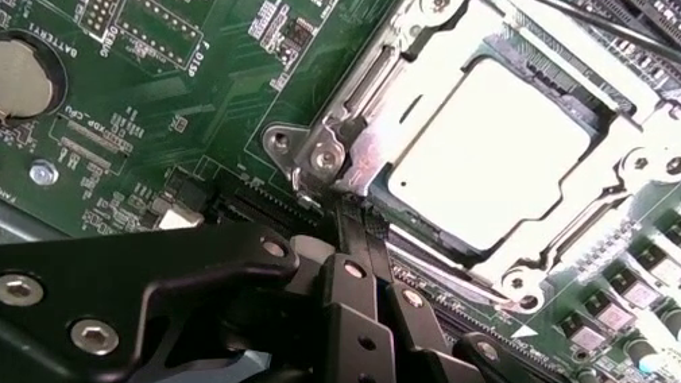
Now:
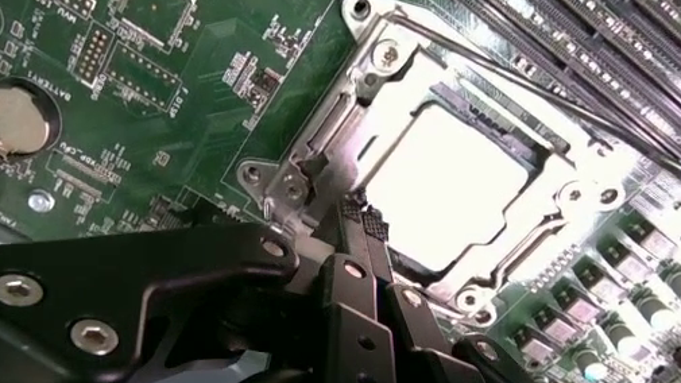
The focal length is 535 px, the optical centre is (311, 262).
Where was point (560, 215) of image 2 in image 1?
[622, 187]
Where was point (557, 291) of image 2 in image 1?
[611, 274]
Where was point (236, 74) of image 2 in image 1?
[264, 26]
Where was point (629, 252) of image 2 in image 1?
out of view
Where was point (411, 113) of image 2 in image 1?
[462, 69]
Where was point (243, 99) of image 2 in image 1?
[271, 54]
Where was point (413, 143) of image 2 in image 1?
[462, 103]
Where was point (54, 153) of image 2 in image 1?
[58, 117]
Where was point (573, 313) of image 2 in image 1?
[630, 298]
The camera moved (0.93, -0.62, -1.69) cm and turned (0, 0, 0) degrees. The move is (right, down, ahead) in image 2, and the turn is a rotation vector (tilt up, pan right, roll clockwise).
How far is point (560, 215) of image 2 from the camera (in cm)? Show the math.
In image 1: (622, 187)
Lens distortion: small
Corrected for the turn = (622, 187) rotated by (0, 0, 0) degrees = (622, 187)
Disparity in x = 622 - 560 = 62 px
Pixels from centre = 622 - 311 = 311 px
Depth = (focal length · move right - pixels from centre · move ahead) / disparity = (535 · 0.93 - 311 · (-1.69)) / 62 = (497.55 - (-525.59)) / 62 = 1023.14 / 62 = 16.5 cm
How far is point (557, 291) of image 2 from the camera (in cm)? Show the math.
In image 1: (611, 274)
Lens distortion: small
Corrected for the turn = (611, 274) rotated by (0, 0, 0) degrees = (611, 274)
Disparity in x = 611 - 557 = 54 px
Pixels from centre = 611 - 311 = 300 px
Depth = (focal length · move right - pixels from centre · move ahead) / disparity = (535 · 0.93 - 300 · (-1.69)) / 54 = (497.55 - (-507)) / 54 = 1004.55 / 54 = 18.6 cm
